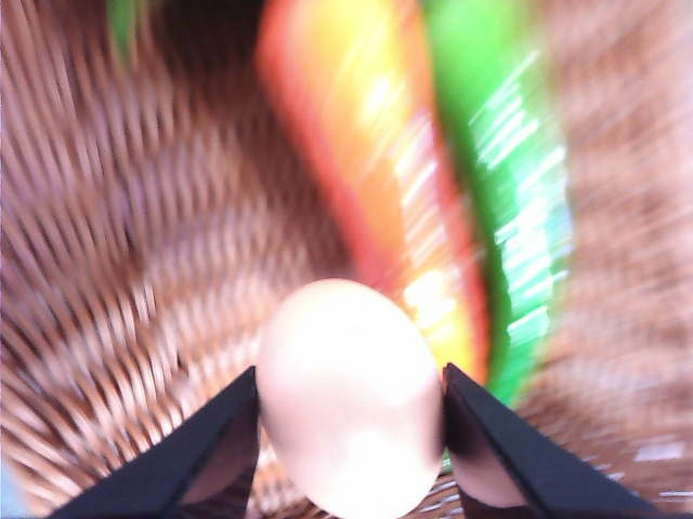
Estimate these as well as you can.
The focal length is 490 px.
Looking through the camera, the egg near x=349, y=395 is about 10 cm away.
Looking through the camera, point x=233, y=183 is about 17 cm away.
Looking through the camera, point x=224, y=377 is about 18 cm away.
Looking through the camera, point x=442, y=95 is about 15 cm away.
